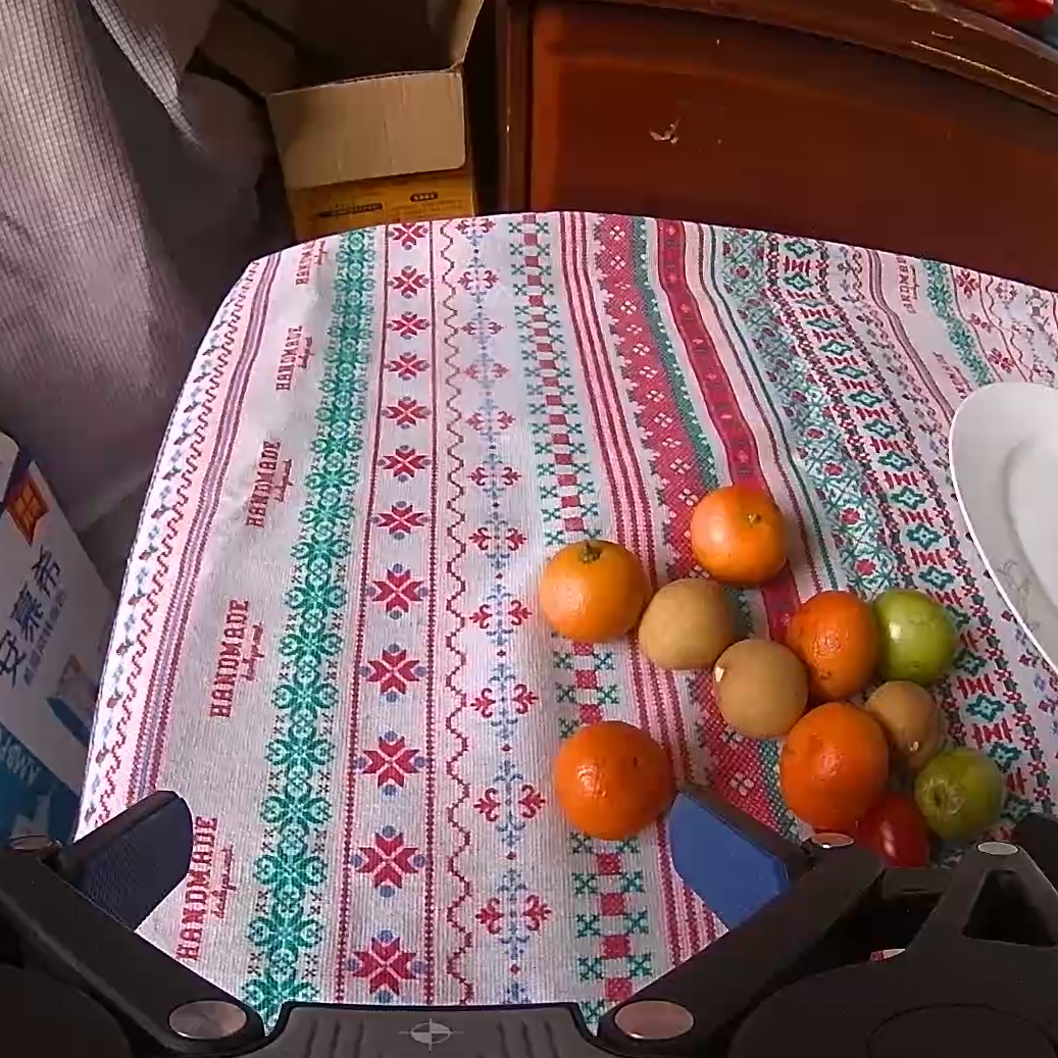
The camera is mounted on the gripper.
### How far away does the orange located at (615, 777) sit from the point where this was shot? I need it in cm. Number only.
17.7

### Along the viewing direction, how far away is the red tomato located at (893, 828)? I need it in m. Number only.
0.173

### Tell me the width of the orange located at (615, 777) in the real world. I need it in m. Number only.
0.030

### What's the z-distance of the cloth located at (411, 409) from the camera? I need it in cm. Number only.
29.0

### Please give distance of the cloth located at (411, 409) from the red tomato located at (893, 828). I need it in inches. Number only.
8.8

